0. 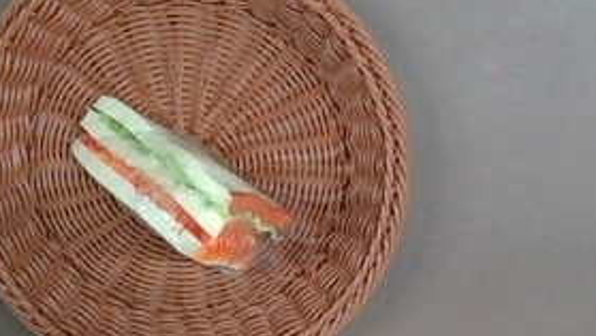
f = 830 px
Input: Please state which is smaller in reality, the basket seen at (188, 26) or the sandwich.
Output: sandwich
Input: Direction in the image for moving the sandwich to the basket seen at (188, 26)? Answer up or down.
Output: up
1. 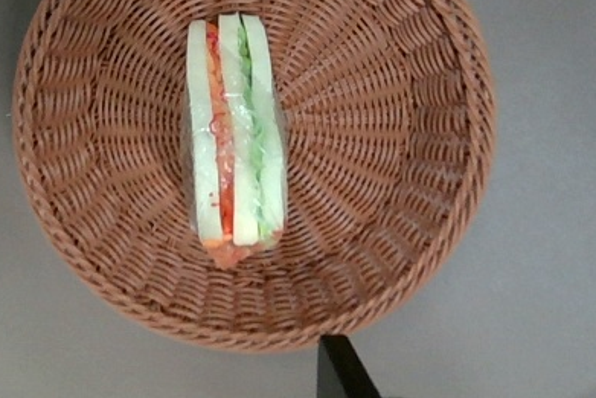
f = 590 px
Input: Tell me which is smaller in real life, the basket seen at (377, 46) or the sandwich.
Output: sandwich
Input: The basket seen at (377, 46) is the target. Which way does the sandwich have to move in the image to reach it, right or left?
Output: right
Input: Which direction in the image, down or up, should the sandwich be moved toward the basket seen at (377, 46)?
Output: up
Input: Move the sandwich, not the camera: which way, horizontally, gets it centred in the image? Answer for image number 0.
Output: right
